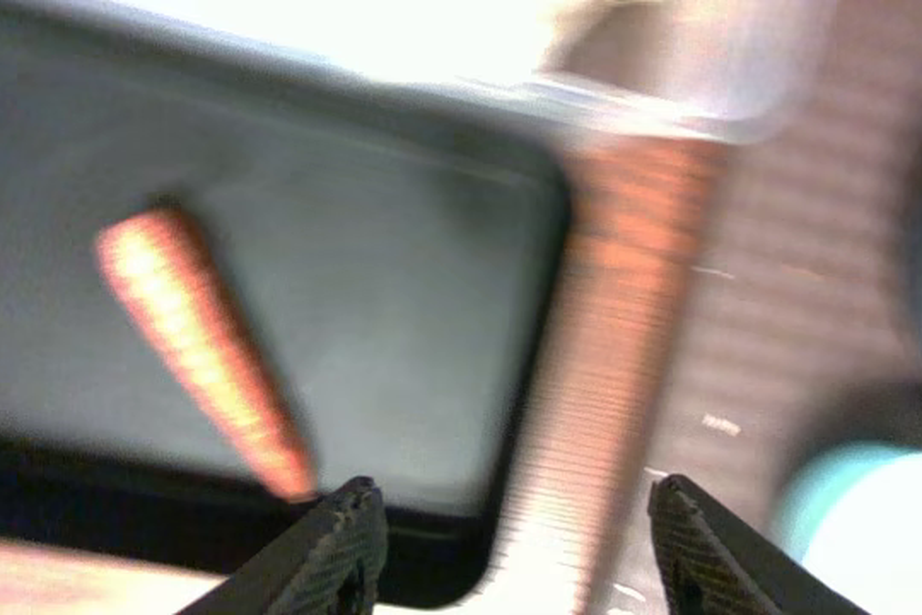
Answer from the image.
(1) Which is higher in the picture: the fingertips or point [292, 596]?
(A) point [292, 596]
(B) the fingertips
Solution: (B) the fingertips
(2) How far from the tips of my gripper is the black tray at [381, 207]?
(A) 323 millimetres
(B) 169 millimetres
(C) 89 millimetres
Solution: (B) 169 millimetres
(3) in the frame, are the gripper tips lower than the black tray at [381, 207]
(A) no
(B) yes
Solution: (B) yes
